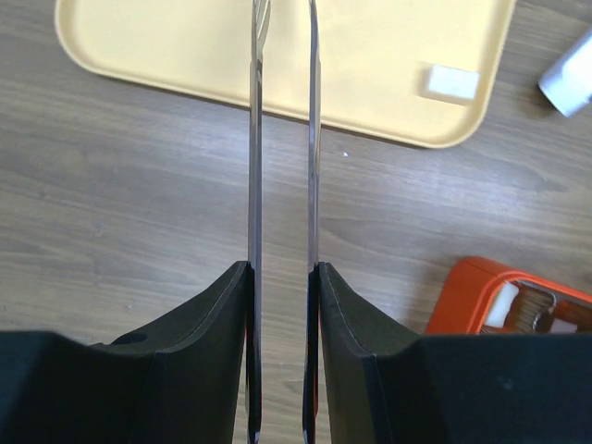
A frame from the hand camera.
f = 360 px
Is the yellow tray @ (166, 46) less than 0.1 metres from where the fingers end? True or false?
False.
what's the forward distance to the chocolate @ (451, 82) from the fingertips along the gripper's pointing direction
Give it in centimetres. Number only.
15.5
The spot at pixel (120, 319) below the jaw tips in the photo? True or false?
True.
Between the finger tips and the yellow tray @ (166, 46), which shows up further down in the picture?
The finger tips.
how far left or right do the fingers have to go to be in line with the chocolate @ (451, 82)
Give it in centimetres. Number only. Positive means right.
+11.3
